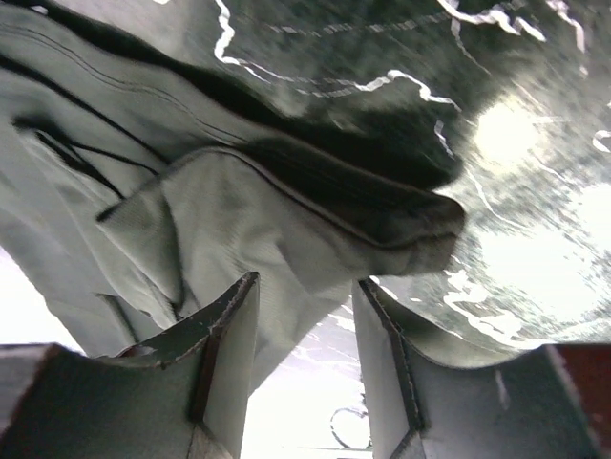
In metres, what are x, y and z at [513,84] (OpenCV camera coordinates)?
(0.053, -0.039, 0.096)

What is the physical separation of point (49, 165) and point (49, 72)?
0.047 m

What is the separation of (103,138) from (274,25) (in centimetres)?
9.2

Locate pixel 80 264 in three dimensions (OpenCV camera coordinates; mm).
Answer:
(-159, 21, 258)

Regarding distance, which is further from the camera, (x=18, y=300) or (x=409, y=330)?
(x=18, y=300)

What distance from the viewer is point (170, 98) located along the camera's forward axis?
5.06 inches

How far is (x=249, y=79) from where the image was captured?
0.117 m

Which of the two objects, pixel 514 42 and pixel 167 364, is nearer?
pixel 167 364

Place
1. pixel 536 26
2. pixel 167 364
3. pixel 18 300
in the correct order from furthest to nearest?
pixel 18 300
pixel 536 26
pixel 167 364

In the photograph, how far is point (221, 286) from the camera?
198 mm

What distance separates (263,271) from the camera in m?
0.181

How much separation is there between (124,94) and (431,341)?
0.130 metres

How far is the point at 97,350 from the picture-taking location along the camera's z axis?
43.2cm

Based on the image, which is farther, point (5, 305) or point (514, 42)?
point (5, 305)

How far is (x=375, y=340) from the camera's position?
0.100 metres

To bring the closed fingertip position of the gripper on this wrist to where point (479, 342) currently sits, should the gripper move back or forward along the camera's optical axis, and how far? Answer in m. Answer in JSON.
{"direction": "forward", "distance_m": 0.053}

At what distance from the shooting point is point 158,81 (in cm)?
12.6

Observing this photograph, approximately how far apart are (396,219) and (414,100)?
42 millimetres

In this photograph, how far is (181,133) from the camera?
5.47 inches

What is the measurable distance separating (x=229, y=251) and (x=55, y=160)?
3.29 inches

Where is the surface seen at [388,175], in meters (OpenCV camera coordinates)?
(0.028, -0.020, 0.131)

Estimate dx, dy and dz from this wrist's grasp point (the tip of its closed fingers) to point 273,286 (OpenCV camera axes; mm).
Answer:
(-17, 8, 43)

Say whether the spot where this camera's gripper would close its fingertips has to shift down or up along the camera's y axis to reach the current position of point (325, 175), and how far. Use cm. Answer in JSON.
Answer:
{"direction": "up", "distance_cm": 4.0}

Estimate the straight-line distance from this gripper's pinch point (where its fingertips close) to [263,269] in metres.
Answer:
0.037

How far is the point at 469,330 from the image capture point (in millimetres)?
195

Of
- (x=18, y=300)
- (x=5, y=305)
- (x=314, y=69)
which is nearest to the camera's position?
(x=314, y=69)

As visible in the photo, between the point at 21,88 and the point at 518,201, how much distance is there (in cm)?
18.8
